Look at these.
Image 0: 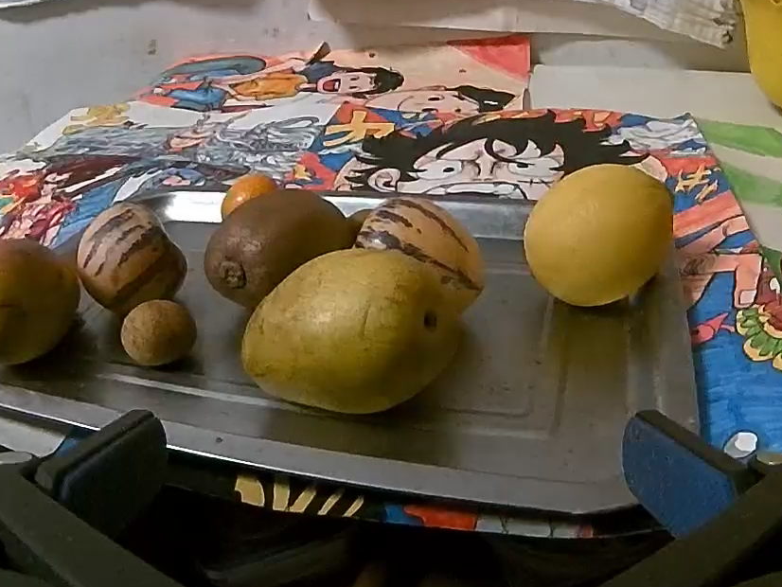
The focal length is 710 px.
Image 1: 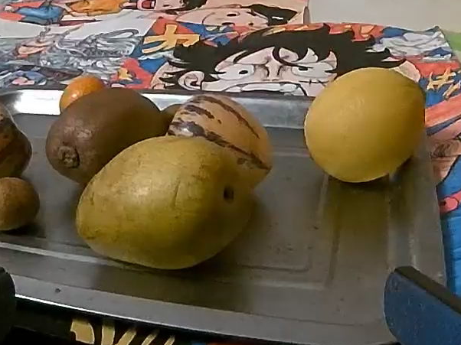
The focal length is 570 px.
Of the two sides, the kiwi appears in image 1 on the left.
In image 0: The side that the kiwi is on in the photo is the left.
